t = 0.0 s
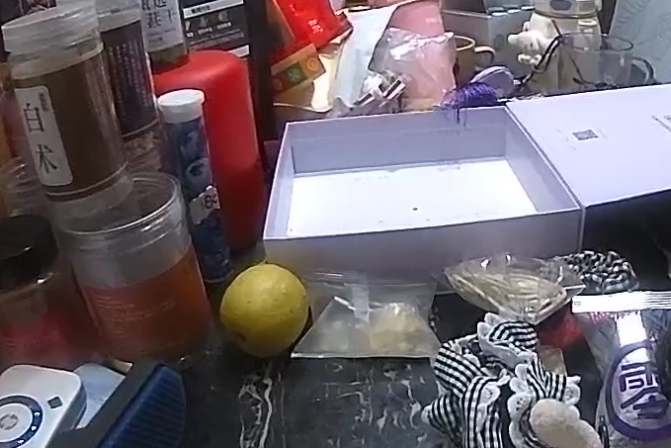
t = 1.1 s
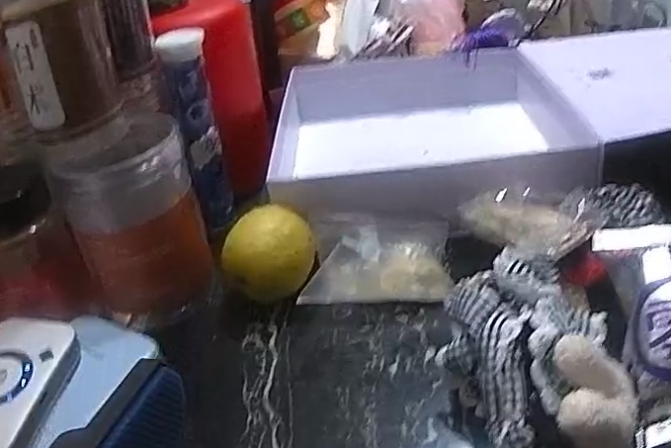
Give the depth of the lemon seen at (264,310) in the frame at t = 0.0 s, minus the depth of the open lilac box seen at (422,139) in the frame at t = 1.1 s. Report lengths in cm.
-18.4
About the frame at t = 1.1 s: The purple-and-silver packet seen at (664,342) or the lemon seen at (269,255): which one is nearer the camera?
purple-and-silver packet
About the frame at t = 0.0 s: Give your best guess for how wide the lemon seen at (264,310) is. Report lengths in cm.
5.6
